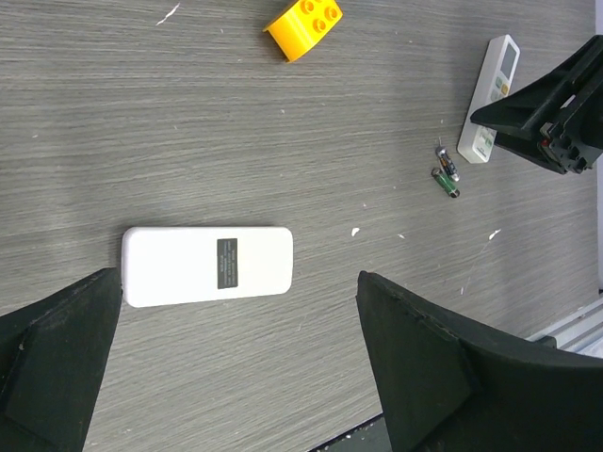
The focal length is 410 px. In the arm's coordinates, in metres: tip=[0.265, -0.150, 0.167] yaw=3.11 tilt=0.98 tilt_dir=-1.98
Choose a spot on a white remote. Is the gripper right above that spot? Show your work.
White remote: pixel (476, 141)
Going straight down, the gripper lands at: (138, 255)
Error right in the image ≈ 0.364 m
Error up in the image ≈ 0.114 m
Image right, in the arm's axes = (cos(yaw), sin(yaw)) = (cos(3.11), sin(3.11)) = (-1.000, 0.032)
Image up, in the arm's axes = (-sin(yaw), cos(yaw)) = (-0.032, -1.000)
Move = error right · image right + error up · image up = 0.364 · (-1.000, 0.032) + 0.114 · (-0.032, -1.000) = (-0.368, -0.102) m
Goal = tip + move = (0.265, -0.150) + (-0.368, -0.102) = (-0.103, -0.252) m
Length of the move = √((-0.368)² + (-0.102)²) = 0.382 m
Lined up (within 0.02 m)? 0.382 ≥ 0.02, so no
